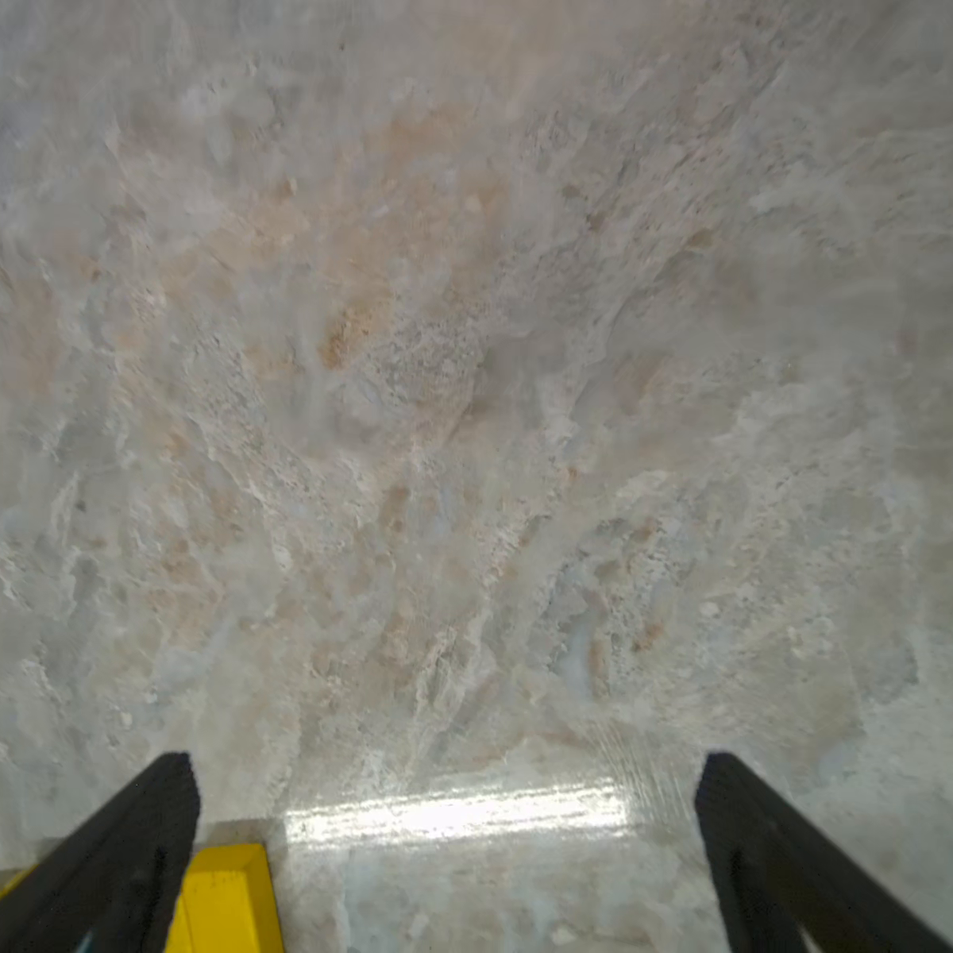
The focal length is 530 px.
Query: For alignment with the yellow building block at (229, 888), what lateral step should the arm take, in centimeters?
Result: left 8.6
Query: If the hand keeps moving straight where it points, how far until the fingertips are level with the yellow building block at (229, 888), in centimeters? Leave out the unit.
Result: 5.3
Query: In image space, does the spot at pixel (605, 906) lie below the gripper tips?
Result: yes
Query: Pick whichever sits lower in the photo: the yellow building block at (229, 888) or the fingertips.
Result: the yellow building block at (229, 888)
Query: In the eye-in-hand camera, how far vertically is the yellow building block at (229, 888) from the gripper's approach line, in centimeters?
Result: down 13.3
